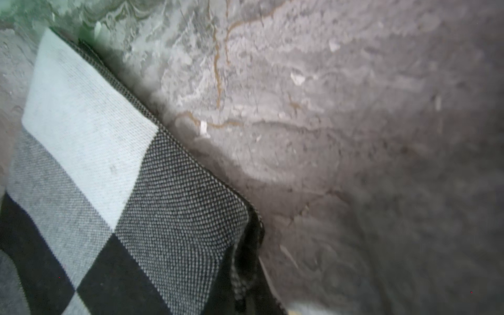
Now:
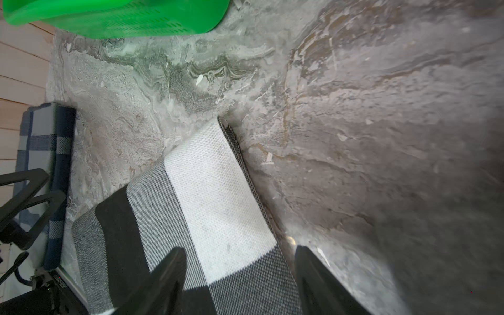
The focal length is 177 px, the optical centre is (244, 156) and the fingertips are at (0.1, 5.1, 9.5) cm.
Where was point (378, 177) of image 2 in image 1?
[354, 132]
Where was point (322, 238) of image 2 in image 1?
[284, 231]
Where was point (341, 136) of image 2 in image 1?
[296, 78]
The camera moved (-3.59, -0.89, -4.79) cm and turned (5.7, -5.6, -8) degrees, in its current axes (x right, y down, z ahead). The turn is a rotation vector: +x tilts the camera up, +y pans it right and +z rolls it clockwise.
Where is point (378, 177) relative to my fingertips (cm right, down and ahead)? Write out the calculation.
In image 1: (354, 132)
Lens distortion: small, but non-square pixels can throw off triangulation
Depth: about 12.3 cm
Right of the camera = (x - centre x) * depth / focal length = (378 - 244) * 12.3 / 177 = 9.3 cm
Down from the camera = (y - centre y) * depth / focal length = (177 - 156) * 12.3 / 177 = 1.5 cm
Offset = (right, down, depth) - fingertips = (9.3, 1.5, 12.3) - (0.1, 5.1, 9.5) = (9.2, -3.6, 2.8) cm
Between the fingers? no
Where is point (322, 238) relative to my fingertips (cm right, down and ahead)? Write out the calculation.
In image 1: (284, 231)
Lens distortion: small
Corrected for the turn = (284, 231) rotated by (-5.7, 5.6, 8) degrees = (292, 262)
Parallax in x = 292 - 322 = -30 px
Pixels from centre = 292 - 244 = 48 px
Depth = (focal length * move right - pixels from centre * move ahead) / parallax = (177 * (-3.59) - 48 * (-4.79)) / (-30) = (-635.43 - (-229.92)) / (-30) = -405.51 / (-30) = 13.5 cm
Right of the camera: about 6.0 cm
Down from the camera: about 5.9 cm
Offset = (right, down, depth) - fingertips = (6.0, 5.9, 13.5) - (0.1, 5.1, 9.5) = (5.9, 0.8, 4.0) cm
Between the fingers? no
